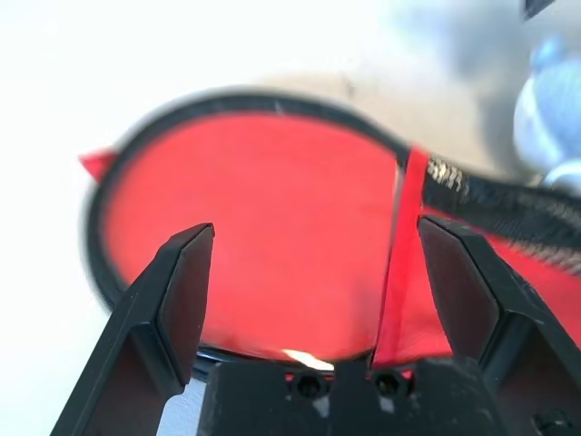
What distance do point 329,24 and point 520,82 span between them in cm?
18.8

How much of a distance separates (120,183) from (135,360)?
139 mm

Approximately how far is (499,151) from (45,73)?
33.7 centimetres

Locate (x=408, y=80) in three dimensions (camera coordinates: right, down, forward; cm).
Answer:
(10.1, -12.1, 30.8)

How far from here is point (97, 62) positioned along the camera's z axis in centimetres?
27.0

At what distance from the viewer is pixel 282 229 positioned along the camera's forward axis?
186mm

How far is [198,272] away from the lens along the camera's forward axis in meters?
0.107

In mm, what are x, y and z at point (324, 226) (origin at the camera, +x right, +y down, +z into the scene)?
(18, 3, 189)

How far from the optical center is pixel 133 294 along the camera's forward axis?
8.4 cm

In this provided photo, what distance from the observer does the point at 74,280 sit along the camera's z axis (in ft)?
0.550

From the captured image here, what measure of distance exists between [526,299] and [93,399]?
89mm

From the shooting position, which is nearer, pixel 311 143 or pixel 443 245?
pixel 443 245

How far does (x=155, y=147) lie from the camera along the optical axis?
209mm

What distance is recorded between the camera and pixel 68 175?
20.3 cm

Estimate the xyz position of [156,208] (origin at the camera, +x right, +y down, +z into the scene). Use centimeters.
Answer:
(-6.9, -0.6, 18.5)

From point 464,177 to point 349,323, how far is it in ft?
0.383

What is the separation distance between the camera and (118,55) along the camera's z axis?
27.8 centimetres

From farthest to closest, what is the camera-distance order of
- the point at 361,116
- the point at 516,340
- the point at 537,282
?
1. the point at 361,116
2. the point at 537,282
3. the point at 516,340

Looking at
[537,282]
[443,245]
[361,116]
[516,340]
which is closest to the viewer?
[516,340]

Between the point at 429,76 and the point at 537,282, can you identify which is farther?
the point at 429,76

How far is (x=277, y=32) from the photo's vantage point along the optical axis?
32.9 centimetres

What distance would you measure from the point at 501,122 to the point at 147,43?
297mm

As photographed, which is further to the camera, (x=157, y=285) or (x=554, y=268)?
(x=554, y=268)
